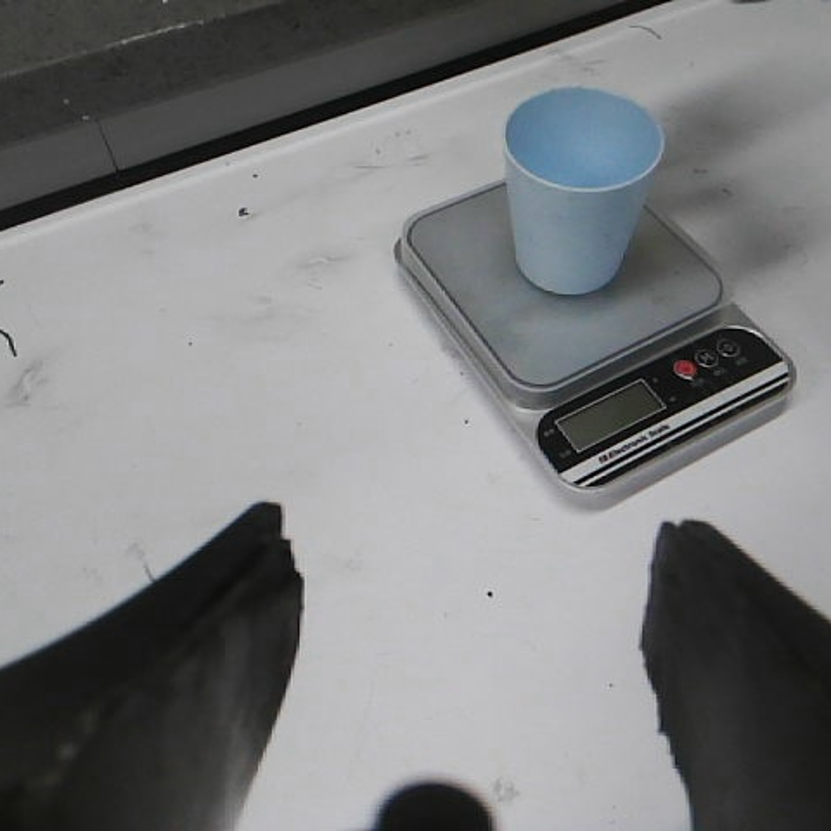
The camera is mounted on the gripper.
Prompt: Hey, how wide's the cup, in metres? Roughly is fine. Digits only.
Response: 0.06

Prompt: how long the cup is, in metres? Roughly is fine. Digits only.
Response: 0.10

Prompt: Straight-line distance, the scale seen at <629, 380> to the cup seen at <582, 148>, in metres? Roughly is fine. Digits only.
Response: 0.12

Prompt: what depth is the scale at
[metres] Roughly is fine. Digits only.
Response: 0.43

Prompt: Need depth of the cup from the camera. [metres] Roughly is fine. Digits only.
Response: 0.44

